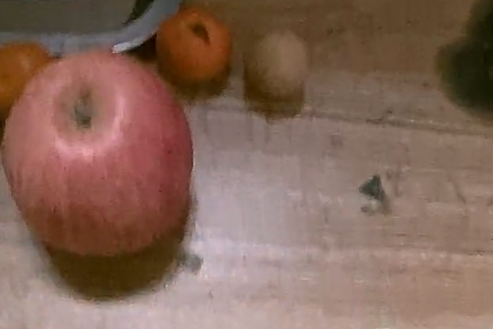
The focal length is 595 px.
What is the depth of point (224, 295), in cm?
20.6
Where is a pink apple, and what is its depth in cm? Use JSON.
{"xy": [97, 150], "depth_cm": 17.3}
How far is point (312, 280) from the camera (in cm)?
20.6
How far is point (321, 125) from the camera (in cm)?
23.0
